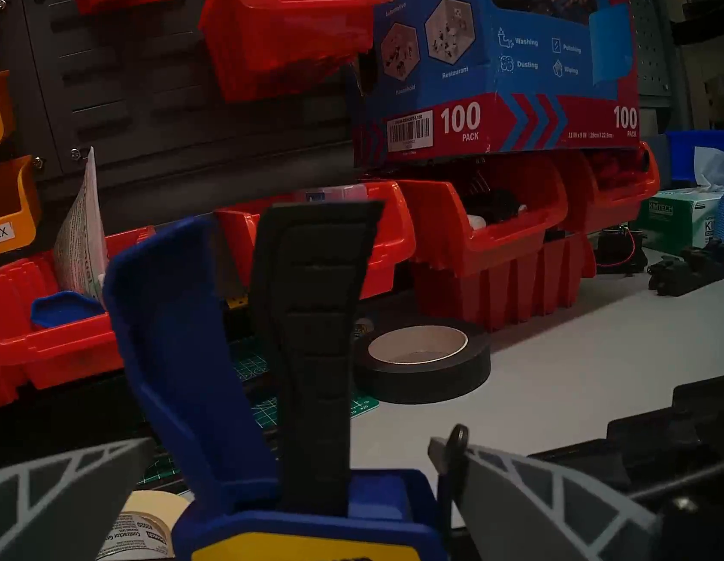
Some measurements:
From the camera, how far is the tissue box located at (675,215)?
0.552m.

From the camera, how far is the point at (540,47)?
0.277m.

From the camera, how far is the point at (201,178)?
0.396m.

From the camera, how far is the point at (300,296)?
0.083m.

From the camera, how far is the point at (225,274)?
0.387m.

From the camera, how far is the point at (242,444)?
0.091m.

